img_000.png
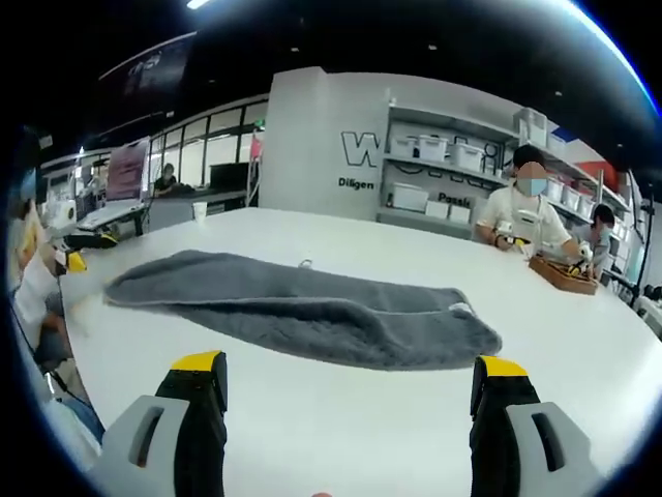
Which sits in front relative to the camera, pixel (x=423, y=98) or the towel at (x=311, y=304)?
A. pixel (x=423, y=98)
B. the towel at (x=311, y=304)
B

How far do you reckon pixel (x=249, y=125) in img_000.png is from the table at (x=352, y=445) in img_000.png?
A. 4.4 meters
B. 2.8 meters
A

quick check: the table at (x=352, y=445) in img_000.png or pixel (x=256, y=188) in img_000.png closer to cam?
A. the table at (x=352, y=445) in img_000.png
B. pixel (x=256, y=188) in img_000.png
A

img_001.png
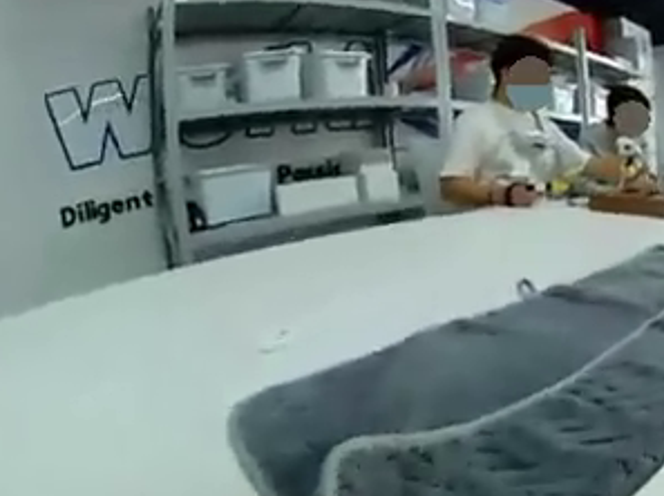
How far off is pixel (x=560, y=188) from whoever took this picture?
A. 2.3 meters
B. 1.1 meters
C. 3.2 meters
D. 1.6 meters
D

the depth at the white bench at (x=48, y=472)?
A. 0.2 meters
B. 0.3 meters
B

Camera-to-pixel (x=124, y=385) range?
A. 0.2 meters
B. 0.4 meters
B

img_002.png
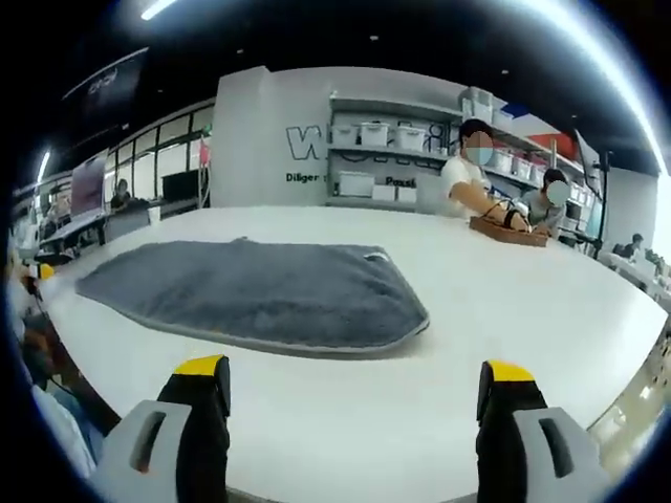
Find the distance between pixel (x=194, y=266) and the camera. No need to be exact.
0.4 meters

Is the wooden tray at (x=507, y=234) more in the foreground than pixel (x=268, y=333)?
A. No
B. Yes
A

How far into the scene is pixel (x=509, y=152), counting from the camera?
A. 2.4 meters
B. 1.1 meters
A

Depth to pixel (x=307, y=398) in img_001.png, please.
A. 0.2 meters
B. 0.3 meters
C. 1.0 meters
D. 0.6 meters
B

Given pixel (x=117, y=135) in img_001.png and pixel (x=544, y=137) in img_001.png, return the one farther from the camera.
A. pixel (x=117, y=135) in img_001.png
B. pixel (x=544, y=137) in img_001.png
A

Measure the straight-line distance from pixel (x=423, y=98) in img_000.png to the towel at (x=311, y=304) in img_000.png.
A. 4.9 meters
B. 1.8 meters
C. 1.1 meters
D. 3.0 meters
D

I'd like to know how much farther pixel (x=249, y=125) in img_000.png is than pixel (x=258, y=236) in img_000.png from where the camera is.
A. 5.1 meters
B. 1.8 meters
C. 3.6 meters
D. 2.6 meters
D

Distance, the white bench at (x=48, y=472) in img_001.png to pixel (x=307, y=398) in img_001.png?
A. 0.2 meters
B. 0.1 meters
A

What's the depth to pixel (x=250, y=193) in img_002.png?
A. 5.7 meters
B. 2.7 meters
B

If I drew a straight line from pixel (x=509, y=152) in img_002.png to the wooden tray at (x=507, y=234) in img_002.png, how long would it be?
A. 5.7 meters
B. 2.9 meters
B

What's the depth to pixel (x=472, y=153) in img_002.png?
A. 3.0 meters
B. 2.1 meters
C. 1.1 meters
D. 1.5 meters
C

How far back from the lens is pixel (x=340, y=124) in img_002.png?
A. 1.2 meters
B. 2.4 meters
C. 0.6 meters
B

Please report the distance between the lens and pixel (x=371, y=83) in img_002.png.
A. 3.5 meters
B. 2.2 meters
B

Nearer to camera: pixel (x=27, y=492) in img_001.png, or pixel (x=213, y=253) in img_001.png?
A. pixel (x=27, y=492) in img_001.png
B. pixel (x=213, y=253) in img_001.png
A

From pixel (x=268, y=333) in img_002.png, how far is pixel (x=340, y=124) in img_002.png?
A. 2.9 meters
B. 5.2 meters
A

